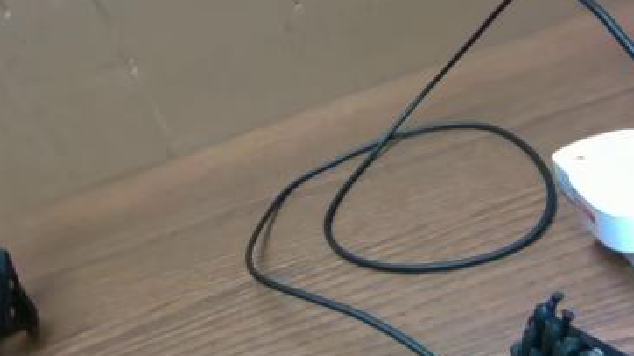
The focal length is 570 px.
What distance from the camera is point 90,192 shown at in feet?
2.146

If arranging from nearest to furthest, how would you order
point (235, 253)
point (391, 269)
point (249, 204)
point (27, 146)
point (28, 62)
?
point (391, 269) → point (235, 253) → point (249, 204) → point (28, 62) → point (27, 146)

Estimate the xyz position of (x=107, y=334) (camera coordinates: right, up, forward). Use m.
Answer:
(-0.157, -0.117, 0.419)

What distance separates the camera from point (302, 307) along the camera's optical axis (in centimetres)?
37.5

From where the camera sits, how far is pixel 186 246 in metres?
0.483

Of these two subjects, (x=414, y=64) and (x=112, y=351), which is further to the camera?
(x=414, y=64)

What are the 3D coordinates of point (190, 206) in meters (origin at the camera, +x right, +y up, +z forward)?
(-0.123, -0.027, 0.539)

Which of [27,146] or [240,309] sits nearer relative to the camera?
[240,309]

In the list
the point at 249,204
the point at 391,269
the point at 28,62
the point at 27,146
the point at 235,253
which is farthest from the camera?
the point at 27,146

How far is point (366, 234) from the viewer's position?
0.417 meters

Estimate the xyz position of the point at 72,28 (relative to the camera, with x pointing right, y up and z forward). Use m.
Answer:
(-0.262, 0.159, 0.572)

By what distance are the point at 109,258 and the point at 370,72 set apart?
0.329 metres

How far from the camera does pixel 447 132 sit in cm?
49.1

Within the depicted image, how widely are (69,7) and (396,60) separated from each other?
0.353 m

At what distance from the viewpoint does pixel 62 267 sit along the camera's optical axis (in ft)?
1.729

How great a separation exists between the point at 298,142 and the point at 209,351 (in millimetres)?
253

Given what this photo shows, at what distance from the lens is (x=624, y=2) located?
23.15 inches

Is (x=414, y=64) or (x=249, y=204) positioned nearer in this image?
(x=249, y=204)

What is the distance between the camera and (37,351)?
0.429 metres

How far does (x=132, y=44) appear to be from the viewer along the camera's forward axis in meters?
0.585

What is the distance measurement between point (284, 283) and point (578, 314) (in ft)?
0.589

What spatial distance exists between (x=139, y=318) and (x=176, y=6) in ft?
1.051

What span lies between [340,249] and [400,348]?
9.8 centimetres
